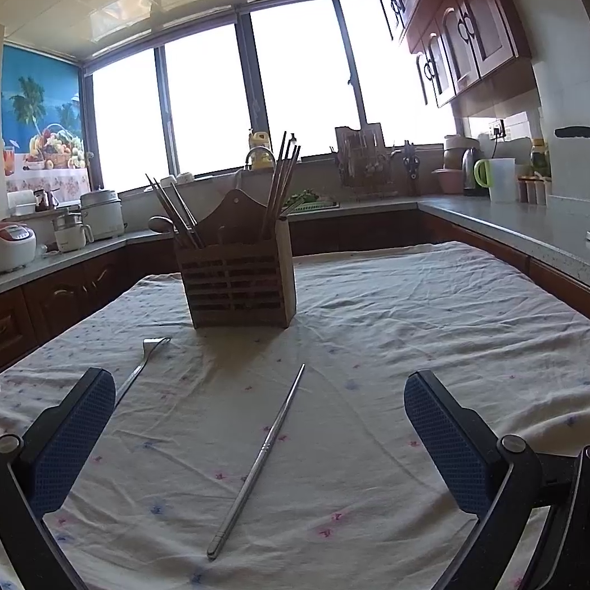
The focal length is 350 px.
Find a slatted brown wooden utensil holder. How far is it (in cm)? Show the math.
Position in the image: (239, 280)
Edge pixels: (178, 265), (291, 255)
Apparent size = √((291 - 178)² + (265 - 255)²) = 113 px
Actual size ≈ 15.4 cm
Depth = focal length × actual size / apparent size = 350 × 15.4 / 113 = 47.7 cm
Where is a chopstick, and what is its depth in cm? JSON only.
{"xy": [233, 514], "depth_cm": 16.8}
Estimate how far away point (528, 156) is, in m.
1.096
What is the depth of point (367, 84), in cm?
191.1
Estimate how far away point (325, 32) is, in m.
1.878
